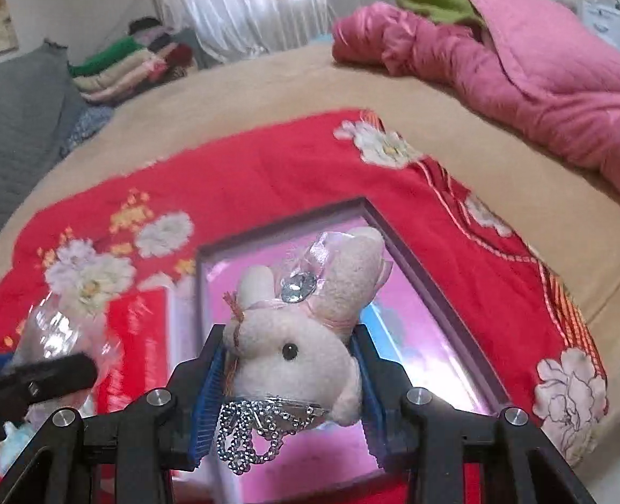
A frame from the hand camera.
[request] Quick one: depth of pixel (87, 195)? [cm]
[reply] Somewhere near 64cm.
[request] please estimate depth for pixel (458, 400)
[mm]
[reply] It's about 234mm away.
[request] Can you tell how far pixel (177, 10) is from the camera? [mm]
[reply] The camera is 2001mm from pixel (177, 10).
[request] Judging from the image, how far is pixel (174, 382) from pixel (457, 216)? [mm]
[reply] 383mm or so.
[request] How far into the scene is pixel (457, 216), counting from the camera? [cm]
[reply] The depth is 38cm.
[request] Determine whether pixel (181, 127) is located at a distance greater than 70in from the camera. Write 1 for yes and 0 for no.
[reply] 0
